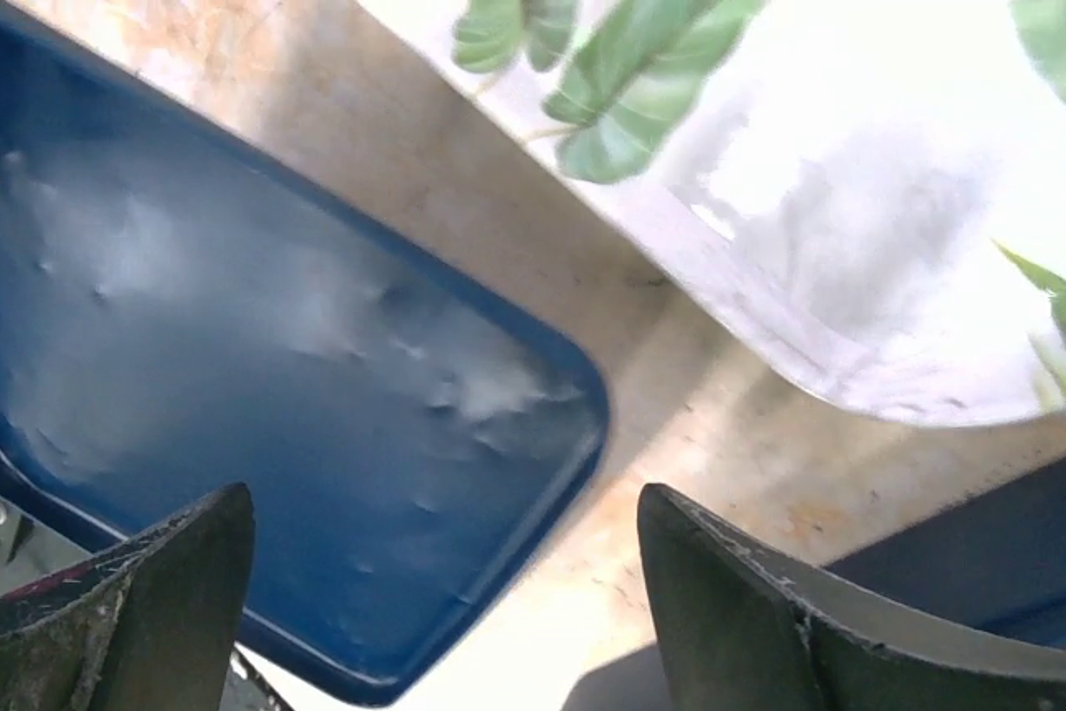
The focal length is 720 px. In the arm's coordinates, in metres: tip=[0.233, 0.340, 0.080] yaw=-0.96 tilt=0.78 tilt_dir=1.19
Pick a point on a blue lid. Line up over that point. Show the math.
Blue lid: at (200, 334)
Where the gripper would land: (514, 455)
Gap right in the image ≈ -0.082 m
Gap up in the image ≈ 0.027 m
Image right, in the arm's axes = (cos(yaw), sin(yaw)) = (cos(-0.96), sin(-0.96)) = (0.574, -0.819)
Image up, in the arm's axes = (-sin(yaw), cos(yaw)) = (0.819, 0.574)
Move = gap right × image right + gap up × image up = -0.082 × (0.574, -0.819) + 0.027 × (0.819, 0.574) = (-0.025, 0.083) m
Target = tip + move = (0.233, 0.340) + (-0.025, 0.083) = (0.208, 0.423) m
Distance to move = √((-0.025)² + 0.083²) = 0.087 m
Lined up before the move (within 0.02 m)? 0.087 ≥ 0.02, so no
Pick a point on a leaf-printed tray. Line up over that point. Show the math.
Leaf-printed tray: at (870, 164)
Where the gripper would land: (514, 455)
Gap right in the image ≈ 0.071 m
Gap up in the image ≈ 0.070 m
Image right, in the arm's axes = (cos(yaw), sin(yaw)) = (cos(-0.96), sin(-0.96)) = (0.574, -0.819)
Image up, in the arm's axes = (-sin(yaw), cos(yaw)) = (0.819, 0.574)
Move = gap right × image right + gap up × image up = 0.071 × (0.574, -0.819) + 0.070 × (0.819, 0.574) = (0.098, -0.018) m
Target = tip + move = (0.233, 0.340) + (0.098, -0.018) = (0.331, 0.322) m
Distance to move = √(0.098² + (-0.018)²) = 0.100 m
Lined up before the move (within 0.02 m)? 0.100 ≥ 0.02, so no
